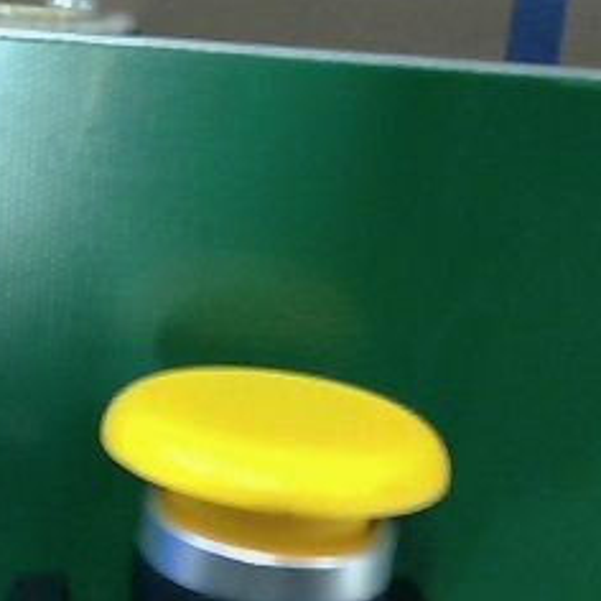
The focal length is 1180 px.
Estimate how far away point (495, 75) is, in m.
0.153
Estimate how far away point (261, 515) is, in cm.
13.6
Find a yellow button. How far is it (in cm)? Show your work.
Pixel: (276, 444)
Edges: (104, 433), (446, 486)
Size in pixels = √((446 - 104)² + (486 - 433)²) = 346 px
True size ≈ 4.2 cm
Depth = focal length × true size / size in pixels = 1180 × 4.2 / 346 = 14.3 cm
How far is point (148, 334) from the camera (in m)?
0.160
